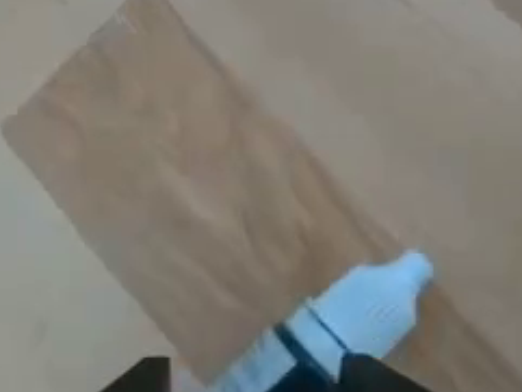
(1) Should the white cap at (367, 306) be moved right or left so that it lands in the horizontal middle of the photo?
a: left b: right
Solution: a
(2) Is the width of the white cap at (367, 306) under 3 cm?
a: No b: Yes
Solution: b
